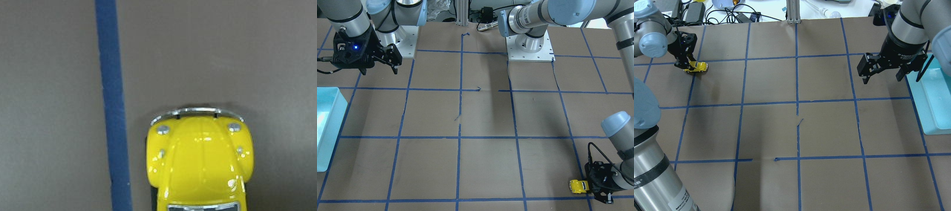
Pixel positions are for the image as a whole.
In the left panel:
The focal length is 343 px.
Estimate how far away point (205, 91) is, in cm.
16.9
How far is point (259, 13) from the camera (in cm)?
16.4
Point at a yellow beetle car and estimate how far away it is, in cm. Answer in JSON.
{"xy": [200, 191], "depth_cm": 14.1}
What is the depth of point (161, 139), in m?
0.150
